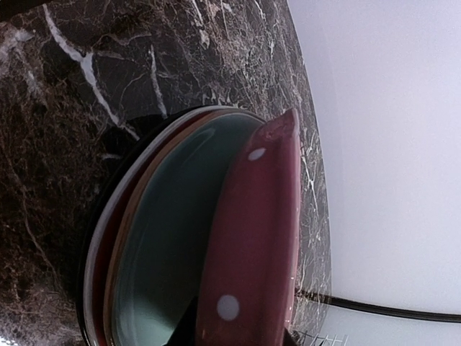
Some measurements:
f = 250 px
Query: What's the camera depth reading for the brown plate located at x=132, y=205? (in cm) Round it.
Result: 8
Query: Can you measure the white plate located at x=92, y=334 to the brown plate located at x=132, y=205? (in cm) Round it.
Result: 6
